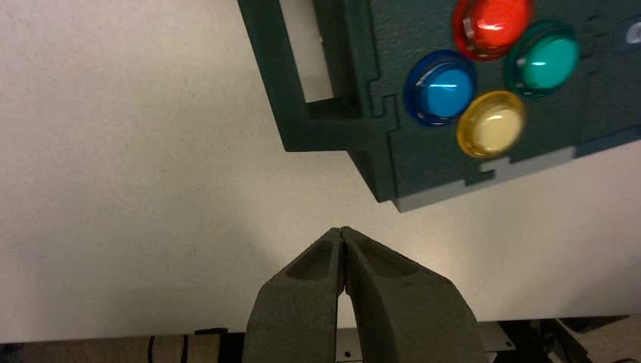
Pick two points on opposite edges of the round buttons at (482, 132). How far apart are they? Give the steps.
Actual size ≈ 3.4 cm
Edge pixels: (463, 152), (518, 97)
Size in the image = √((518 − 463)² + (152 − 97)²) = 78 px
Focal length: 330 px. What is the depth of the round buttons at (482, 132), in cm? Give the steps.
Depth = focal length × actual size / size in the image = 330 × 3.4 / 78 = 14.4 cm
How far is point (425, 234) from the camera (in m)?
0.30
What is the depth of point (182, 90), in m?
0.21
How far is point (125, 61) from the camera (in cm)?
19.4
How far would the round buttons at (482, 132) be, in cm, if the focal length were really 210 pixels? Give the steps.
Depth = focal length × actual size / size in the image = 210 × 3.4 / 78 = 9.2 cm
